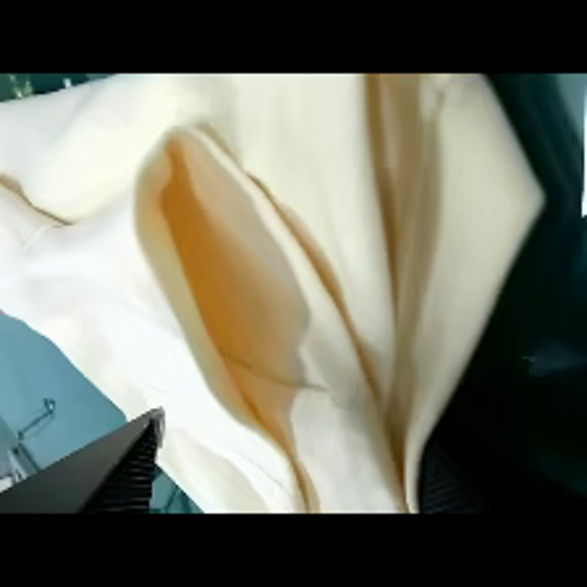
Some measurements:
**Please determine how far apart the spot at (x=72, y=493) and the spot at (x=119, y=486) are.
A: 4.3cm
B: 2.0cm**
B: 2.0cm

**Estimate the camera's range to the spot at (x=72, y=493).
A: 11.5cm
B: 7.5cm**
A: 11.5cm

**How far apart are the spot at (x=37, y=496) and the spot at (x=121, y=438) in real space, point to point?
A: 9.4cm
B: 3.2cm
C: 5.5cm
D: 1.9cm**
B: 3.2cm

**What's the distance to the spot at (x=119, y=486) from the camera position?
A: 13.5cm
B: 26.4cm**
A: 13.5cm

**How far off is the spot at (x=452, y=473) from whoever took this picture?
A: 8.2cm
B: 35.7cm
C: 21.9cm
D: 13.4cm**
D: 13.4cm

